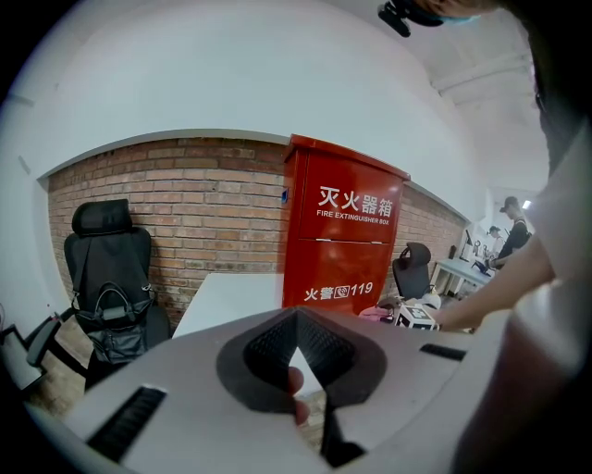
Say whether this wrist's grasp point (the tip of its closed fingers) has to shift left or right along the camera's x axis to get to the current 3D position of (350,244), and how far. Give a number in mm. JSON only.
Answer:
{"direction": "right", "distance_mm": 133}

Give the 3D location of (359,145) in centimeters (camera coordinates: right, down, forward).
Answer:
(33.8, -47.5, 61.0)

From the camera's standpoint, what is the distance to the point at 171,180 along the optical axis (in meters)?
0.55

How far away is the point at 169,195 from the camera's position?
22.12 inches

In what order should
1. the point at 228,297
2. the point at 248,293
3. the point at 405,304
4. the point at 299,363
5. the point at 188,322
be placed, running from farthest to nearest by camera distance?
1. the point at 248,293
2. the point at 228,297
3. the point at 188,322
4. the point at 299,363
5. the point at 405,304

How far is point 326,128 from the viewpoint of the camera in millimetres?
550

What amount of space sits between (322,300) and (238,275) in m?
0.53

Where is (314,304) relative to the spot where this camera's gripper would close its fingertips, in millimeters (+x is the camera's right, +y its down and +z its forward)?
(48, 126, 243)

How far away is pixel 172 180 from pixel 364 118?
107.4cm

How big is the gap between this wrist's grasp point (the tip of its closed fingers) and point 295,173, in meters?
0.25

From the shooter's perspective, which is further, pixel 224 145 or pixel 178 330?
pixel 224 145

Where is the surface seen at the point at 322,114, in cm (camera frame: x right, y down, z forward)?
(13.4, -58.4, 53.0)

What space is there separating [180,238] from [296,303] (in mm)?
688

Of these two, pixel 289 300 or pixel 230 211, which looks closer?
pixel 289 300

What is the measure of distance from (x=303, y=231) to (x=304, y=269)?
0.09m

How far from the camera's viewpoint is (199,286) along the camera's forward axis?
69.9cm

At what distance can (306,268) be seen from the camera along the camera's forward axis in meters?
0.33

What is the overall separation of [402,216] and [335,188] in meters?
1.04

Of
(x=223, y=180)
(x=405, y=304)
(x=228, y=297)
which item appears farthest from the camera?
(x=223, y=180)

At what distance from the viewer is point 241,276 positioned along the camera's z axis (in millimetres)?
719

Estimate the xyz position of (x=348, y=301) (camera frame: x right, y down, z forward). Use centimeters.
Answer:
(16.1, 19.0, 37.9)

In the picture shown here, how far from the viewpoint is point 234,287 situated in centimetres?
60.8

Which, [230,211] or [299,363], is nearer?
[299,363]

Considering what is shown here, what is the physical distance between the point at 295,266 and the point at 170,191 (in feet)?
2.44

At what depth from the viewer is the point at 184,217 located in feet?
1.99

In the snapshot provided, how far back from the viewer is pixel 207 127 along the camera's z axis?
1.414 ft

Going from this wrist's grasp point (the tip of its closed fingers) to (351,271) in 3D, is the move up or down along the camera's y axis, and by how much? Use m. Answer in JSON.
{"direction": "down", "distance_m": 0.040}
